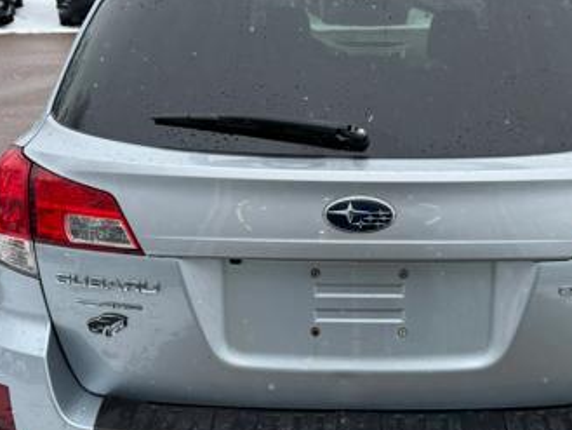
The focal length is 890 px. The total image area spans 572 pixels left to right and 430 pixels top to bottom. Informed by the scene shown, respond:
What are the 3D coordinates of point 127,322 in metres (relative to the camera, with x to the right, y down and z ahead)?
(-0.38, 0.26, 2.22)

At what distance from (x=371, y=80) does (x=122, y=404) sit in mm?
1028

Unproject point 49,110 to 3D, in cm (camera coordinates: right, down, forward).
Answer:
(-65, -29, 257)

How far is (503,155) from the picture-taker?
2.12 meters

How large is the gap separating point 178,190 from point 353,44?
637 millimetres

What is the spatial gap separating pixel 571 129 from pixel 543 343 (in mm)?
541

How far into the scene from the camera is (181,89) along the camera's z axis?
2318 millimetres

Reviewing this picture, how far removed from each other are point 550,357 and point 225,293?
0.81m

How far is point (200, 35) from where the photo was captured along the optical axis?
240 cm

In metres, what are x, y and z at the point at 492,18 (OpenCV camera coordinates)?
(0.55, -0.52, 2.33)

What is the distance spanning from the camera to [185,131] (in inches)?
87.8

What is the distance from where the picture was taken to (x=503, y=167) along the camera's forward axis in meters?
2.08

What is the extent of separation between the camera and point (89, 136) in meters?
2.31

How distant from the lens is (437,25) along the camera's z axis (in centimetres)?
236

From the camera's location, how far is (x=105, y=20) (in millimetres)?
2551

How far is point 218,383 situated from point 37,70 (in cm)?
1151

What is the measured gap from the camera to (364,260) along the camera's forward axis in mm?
2086

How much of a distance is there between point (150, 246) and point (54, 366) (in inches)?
16.4
